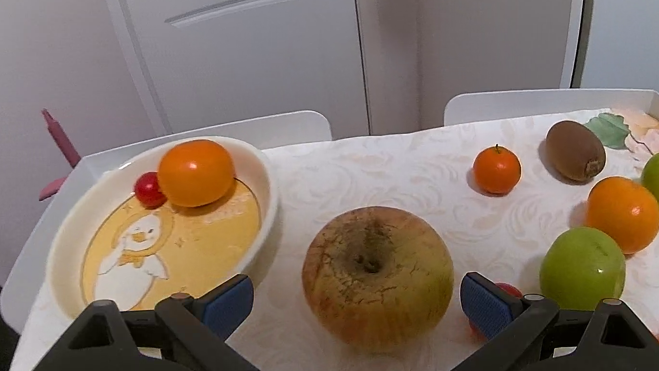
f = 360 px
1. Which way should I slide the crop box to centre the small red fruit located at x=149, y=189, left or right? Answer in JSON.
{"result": "left"}
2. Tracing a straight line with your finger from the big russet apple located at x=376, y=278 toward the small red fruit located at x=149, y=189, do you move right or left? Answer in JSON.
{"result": "left"}
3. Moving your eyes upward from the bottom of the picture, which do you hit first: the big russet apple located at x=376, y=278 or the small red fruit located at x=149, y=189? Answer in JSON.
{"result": "the big russet apple"}
